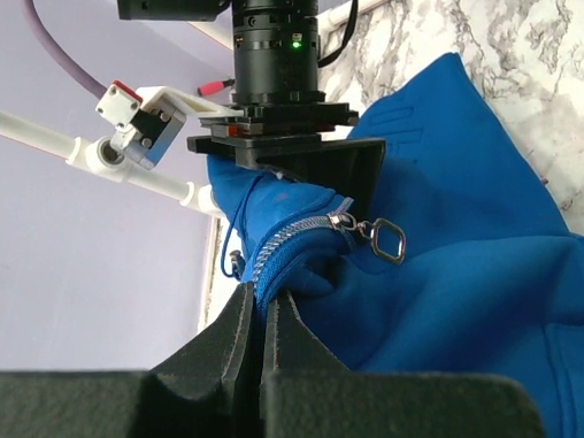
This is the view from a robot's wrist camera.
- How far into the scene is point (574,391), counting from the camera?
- The camera is 26.3 centimeters from point (574,391).
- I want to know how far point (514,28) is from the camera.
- Somewhere near 52.0 centimeters.
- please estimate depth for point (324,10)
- The camera is 84.8 centimeters from point (324,10).
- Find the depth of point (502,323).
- Around 27.9 centimeters.
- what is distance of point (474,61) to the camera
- I'd say 54.7 centimeters.
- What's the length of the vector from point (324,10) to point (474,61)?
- Estimated: 39.3 centimeters.
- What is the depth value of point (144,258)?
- The depth is 78.4 centimeters.
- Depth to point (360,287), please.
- It's 16.8 centimeters away.
